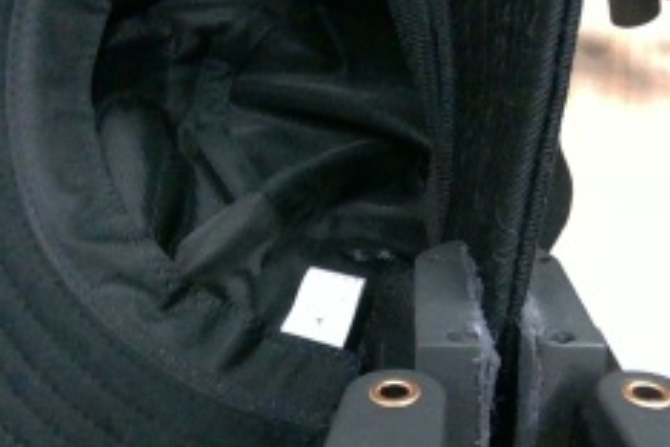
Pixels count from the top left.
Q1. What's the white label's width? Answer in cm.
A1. 2.1 cm

